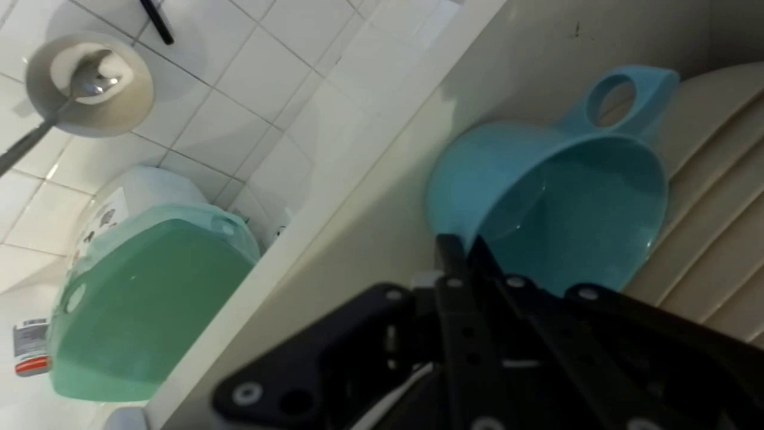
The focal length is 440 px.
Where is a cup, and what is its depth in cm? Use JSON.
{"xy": [555, 184], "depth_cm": 22.1}
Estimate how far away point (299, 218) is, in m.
0.200
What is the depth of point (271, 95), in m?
0.698
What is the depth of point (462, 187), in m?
0.173
